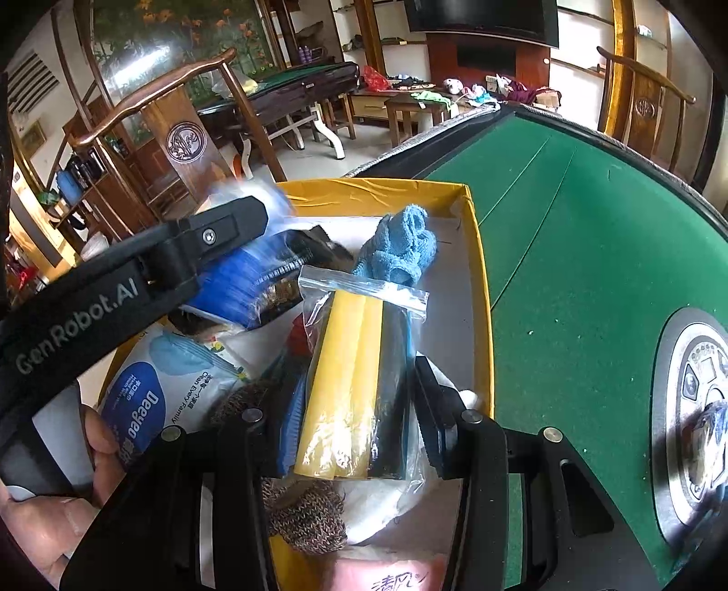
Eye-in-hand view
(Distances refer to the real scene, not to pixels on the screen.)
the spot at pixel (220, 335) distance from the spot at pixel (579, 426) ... 0.219 m.
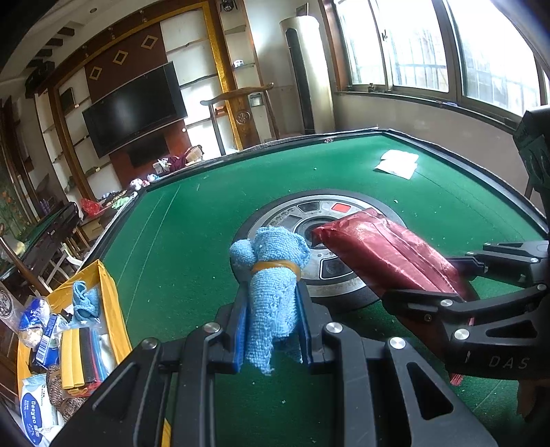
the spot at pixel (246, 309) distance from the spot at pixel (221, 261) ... 0.173 m.
